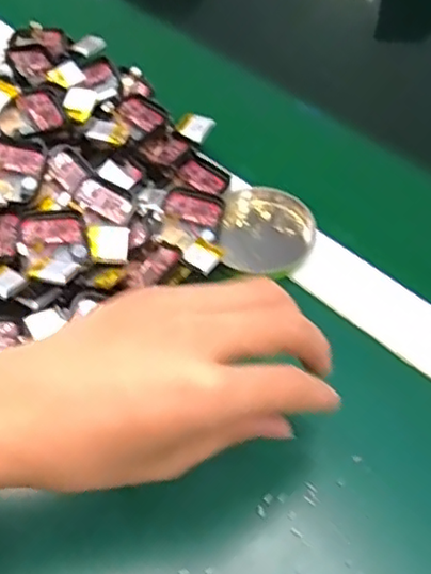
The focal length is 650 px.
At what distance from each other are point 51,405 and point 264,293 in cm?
9.2

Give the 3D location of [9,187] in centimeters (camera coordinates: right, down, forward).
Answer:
(-11.6, -5.5, 36.9)

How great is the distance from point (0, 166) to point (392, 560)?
28.9cm

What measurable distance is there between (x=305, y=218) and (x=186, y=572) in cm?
22.6

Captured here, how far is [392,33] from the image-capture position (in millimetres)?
824

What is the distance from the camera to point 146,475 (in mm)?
242

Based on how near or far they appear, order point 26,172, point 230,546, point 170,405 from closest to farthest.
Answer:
1. point 170,405
2. point 230,546
3. point 26,172

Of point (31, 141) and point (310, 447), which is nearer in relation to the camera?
point (310, 447)

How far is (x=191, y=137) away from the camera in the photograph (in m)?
0.445

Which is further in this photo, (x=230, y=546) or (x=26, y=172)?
(x=26, y=172)

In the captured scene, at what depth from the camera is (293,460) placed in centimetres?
31.6

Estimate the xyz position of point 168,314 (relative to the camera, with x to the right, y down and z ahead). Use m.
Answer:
(-0.018, 0.010, 0.243)

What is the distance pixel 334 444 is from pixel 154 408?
0.133m

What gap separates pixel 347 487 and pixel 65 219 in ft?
0.657

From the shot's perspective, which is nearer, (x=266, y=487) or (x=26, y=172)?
(x=266, y=487)

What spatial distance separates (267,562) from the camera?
0.932 ft

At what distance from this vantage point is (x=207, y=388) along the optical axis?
22.3 centimetres

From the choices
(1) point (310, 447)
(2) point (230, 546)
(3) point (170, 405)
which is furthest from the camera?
(1) point (310, 447)

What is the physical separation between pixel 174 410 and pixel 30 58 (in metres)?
0.342

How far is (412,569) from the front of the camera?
285 millimetres

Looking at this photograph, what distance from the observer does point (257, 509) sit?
299 millimetres

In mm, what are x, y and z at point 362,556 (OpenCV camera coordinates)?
(66, 121, 286)

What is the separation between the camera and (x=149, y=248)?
14.40 inches
